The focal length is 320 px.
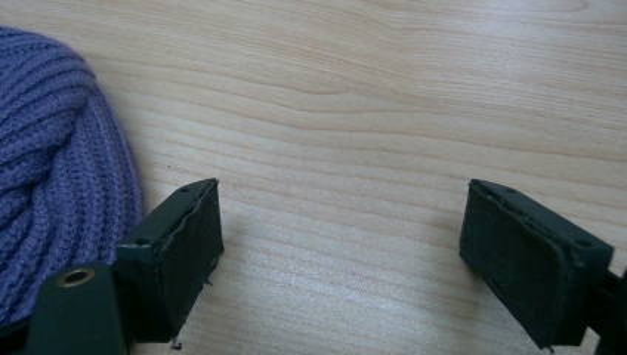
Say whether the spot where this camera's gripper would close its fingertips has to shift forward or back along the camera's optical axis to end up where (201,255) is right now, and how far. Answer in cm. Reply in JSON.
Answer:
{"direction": "back", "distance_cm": 3.5}

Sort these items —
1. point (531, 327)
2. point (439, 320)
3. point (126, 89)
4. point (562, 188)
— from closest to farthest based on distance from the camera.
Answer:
point (531, 327) → point (439, 320) → point (562, 188) → point (126, 89)

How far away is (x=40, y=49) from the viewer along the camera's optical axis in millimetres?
110

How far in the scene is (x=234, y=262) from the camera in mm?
99

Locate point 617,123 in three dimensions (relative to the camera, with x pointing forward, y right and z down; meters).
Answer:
(0.124, 0.118, -0.021)

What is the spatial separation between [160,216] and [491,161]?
10.9 centimetres

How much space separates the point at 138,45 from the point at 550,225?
0.561 feet

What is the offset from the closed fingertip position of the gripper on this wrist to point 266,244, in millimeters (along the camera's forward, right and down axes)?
(-10, -23, 15)

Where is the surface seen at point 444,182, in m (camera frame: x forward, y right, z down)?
(0.112, 0.046, 0.002)

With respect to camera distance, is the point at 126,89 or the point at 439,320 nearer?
the point at 439,320

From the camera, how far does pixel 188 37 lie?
0.497ft

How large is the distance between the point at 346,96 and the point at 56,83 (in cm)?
10.2

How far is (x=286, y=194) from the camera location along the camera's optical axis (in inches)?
4.35

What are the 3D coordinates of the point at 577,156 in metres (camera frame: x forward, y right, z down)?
(0.117, 0.097, -0.008)

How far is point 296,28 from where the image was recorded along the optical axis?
154 mm

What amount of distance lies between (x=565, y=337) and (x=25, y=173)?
0.461 ft

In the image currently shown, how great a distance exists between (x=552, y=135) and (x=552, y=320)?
88 millimetres

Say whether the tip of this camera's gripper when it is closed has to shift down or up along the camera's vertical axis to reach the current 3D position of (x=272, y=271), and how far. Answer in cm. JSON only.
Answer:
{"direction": "down", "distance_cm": 2.2}

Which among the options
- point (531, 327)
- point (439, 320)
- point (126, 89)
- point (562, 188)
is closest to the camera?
point (531, 327)

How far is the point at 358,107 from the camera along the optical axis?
129 millimetres

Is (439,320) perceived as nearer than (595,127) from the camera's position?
Yes

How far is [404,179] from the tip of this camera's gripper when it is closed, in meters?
0.024

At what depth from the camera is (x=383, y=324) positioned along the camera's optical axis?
9.0 centimetres

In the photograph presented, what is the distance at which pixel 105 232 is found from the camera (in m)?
0.096

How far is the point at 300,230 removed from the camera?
0.104 m

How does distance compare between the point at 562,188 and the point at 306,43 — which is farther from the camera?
the point at 306,43
